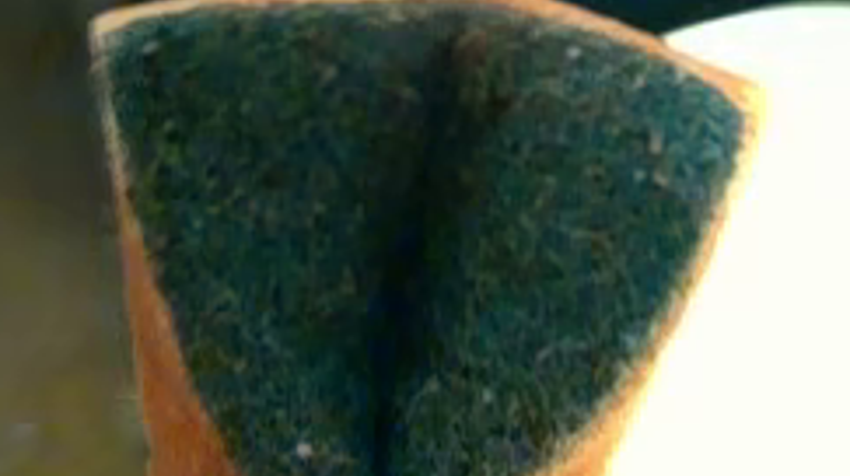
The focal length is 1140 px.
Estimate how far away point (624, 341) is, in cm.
8.3
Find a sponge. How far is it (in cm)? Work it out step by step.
Location: (425, 159)
Edges: (138, 370), (659, 344)
Apparent span = sqrt((659 - 138)^2 + (370 - 344)^2) = 522 px
Real span ≈ 4.1 cm
Distance from the camera = focal length * real span / apparent span = 1140 * 4.1 / 522 = 9.0 cm
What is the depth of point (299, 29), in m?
0.087
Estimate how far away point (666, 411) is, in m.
0.243
